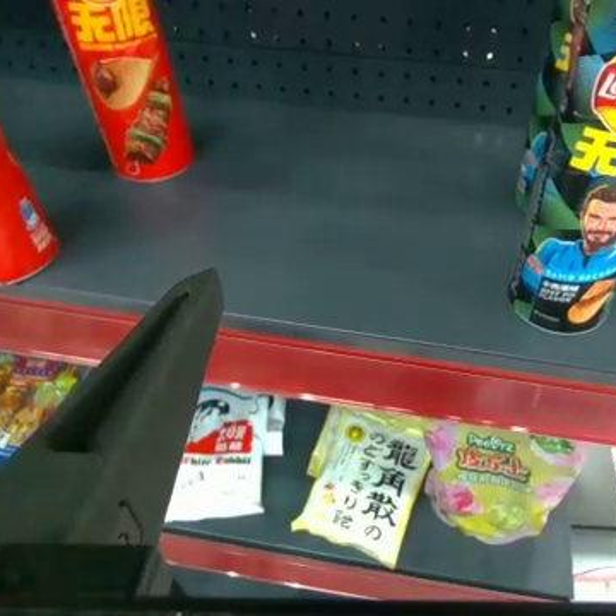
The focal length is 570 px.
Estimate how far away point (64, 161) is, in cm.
49.5
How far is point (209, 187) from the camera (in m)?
0.47
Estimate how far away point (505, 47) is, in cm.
50.0
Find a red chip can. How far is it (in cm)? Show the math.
Location: (136, 118)
Endpoints: (89, 97), (172, 66)
Size in pixels = √((172 - 89)² + (97 - 66)²) = 89 px
Real size ≈ 6.5 cm
Depth = focal length · real size / size in pixels = 570 · 6.5 / 89 = 41.6 cm
